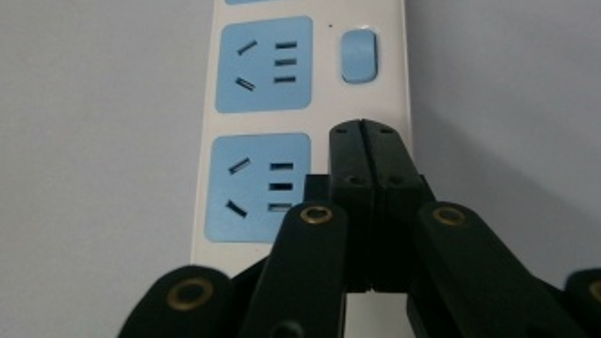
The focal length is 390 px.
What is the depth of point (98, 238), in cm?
16.5
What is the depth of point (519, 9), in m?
0.149
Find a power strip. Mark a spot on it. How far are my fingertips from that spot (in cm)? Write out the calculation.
Where the fingertips would meet: pixel (350, 144), depth ≈ 11.2 cm
Power strip: pixel (308, 72), depth ≈ 13.0 cm
Ahead = object depth − fingertip depth = 13.0 − 11.2 = 1.8 cm
Right of the fingertips ≈ -1.2 cm
Down from the fingertips ≈ -2.3 cm
Total distance = √(ahead² + right² + down²) = √(1.8² + (-1.2)² + (-2.3)²) = 3.2 cm
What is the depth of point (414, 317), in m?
0.070
